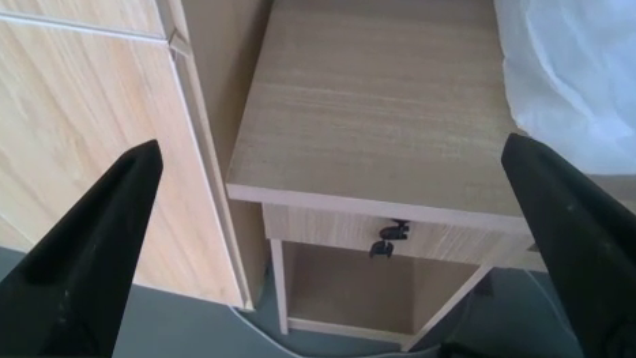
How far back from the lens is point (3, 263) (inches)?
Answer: 43.1 in
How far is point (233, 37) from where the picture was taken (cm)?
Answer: 48.5 cm
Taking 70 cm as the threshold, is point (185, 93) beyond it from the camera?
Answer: No
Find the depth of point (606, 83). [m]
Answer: 0.400 m
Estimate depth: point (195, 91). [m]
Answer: 0.422 m
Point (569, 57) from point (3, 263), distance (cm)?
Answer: 127.7 cm
